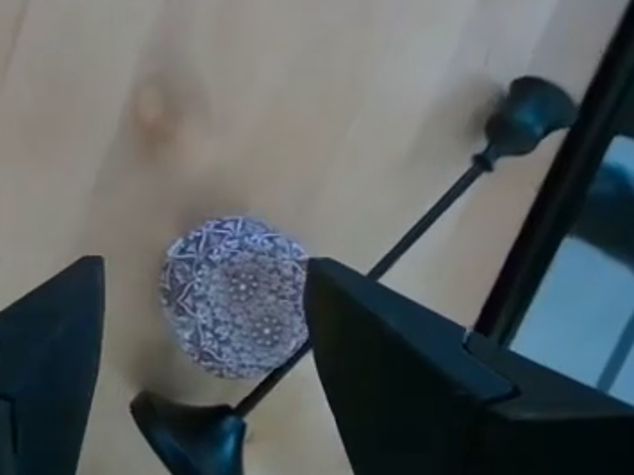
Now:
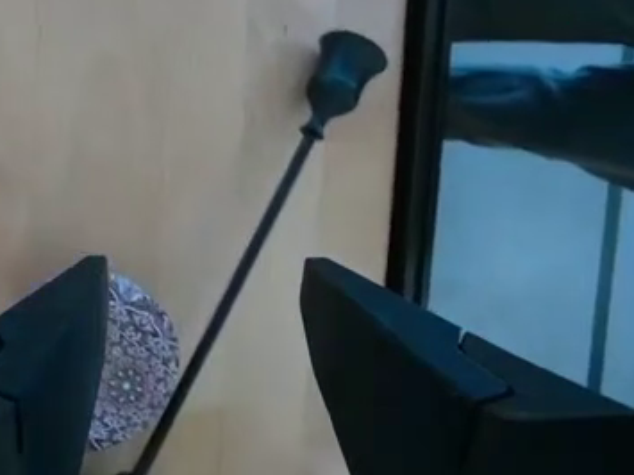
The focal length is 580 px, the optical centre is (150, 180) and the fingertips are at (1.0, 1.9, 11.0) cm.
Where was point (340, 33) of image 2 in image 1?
[535, 80]
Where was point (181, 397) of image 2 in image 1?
[298, 356]
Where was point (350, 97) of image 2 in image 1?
[530, 142]
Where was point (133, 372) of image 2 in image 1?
[277, 321]
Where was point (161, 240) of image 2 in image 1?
[313, 213]
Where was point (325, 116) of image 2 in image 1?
[500, 153]
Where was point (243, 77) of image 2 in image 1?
[434, 94]
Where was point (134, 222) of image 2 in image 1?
[298, 188]
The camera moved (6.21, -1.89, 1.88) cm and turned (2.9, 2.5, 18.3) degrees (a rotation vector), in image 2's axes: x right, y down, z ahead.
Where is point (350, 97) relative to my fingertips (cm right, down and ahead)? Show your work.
Same point in image 1: (530, 142)
Lens distortion: small
Without the rotation = (530, 142) rotated by (-2.9, -2.5, -18.3) degrees = (467, 62)
Shift in x = 467 - 350 = 117 px
Pixels from centre = 467 - 150 = 317 px
Depth = (focal length * move right - pixels from centre * move ahead) / shift = (580 * 6.21 - 317 * 1.88) / 117 = (3601.8 - 595.96) / 117 = 3005.84 / 117 = 25.7 cm
Right of the camera = (x - centre x) * depth / focal length = (350 - 150) * 25.7 / 580 = 8.9 cm
Down from the camera = (y - centre y) * depth / focal length = (97 - 180) * 25.7 / 580 = -3.7 cm
Offset = (right, down, depth) - fingertips = (8.9, -3.7, 25.7) - (1.0, 1.9, 11.0) = (7.9, -5.6, 14.7) cm
Between the fingers? no
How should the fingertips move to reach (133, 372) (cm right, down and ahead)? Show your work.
Same point in image 1: (277, 321)
Lens distortion: small
Without the rotation = (277, 321) rotated by (-2.9, -2.5, -18.3) degrees = (295, 307)
Shift in x = 295 - 133 = 162 px
Pixels from centre = 295 - 150 = 145 px
Depth = (focal length * move right - pixels from centre * move ahead) / shift = (580 * 6.21 - 145 * 1.88) / 162 = (3601.8 - 272.6) / 162 = 3329.2 / 162 = 20.6 cm
Right of the camera = (x - centre x) * depth / focal length = (133 - 150) * 20.6 / 580 = -0.6 cm
Down from the camera = (y - centre y) * depth / focal length = (372 - 180) * 20.6 / 580 = 6.8 cm
Offset = (right, down, depth) - fingertips = (-0.6, 6.8, 20.6) - (1.0, 1.9, 11.0) = (-1.6, 4.9, 9.6) cm
Between the fingers? no
